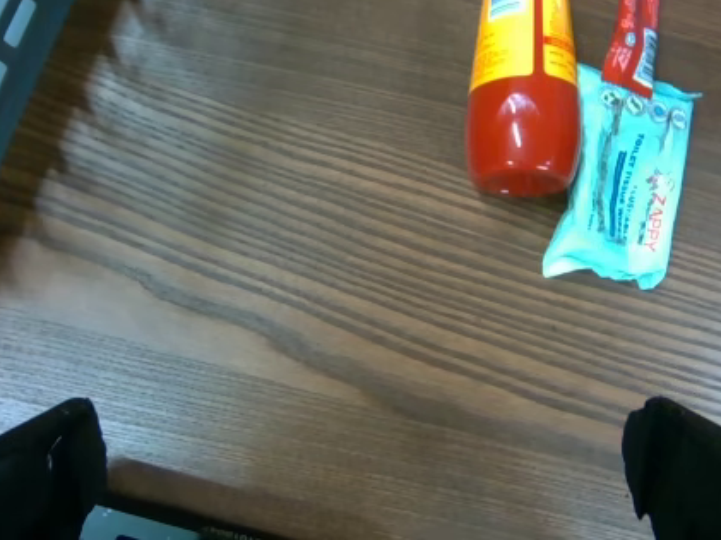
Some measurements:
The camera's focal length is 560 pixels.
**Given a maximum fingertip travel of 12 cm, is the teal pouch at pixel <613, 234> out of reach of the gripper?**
Yes

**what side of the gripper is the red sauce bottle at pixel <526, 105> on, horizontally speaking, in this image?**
Right

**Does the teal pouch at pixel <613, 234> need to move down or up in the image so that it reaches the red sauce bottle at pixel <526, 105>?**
Up

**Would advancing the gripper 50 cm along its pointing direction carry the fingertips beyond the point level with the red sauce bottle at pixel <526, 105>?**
Yes

